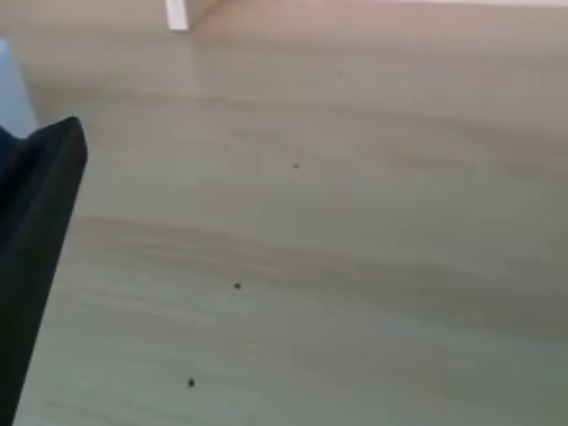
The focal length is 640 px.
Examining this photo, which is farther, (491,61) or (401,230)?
(491,61)

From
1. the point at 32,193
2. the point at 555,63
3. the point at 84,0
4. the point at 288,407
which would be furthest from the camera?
the point at 84,0

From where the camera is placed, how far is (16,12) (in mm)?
626

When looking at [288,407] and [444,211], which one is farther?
[444,211]

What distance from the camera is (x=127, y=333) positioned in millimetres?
301

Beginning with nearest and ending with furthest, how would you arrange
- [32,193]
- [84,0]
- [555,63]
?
1. [32,193]
2. [555,63]
3. [84,0]

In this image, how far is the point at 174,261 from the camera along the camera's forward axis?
338 mm

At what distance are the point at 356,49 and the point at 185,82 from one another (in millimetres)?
141

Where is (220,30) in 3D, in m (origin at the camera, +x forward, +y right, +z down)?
(0.563, -0.056, -0.165)

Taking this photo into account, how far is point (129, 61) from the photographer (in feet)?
1.729

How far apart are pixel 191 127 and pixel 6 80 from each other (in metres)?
0.122

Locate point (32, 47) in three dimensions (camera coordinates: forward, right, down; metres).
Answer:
(0.557, -0.224, -0.147)

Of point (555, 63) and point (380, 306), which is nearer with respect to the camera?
point (380, 306)

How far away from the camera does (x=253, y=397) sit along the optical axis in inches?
10.77

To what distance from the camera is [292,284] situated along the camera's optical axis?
0.323m

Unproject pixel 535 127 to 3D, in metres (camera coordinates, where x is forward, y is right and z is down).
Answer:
(0.411, 0.165, -0.056)

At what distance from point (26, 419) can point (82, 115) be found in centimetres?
24.8

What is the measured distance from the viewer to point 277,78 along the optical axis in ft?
1.607

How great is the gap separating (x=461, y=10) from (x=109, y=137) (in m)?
0.314

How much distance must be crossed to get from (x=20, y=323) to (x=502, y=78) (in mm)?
430

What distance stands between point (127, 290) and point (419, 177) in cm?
18.2

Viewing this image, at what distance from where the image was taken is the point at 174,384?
27.9 centimetres

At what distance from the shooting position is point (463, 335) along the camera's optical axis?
0.296m
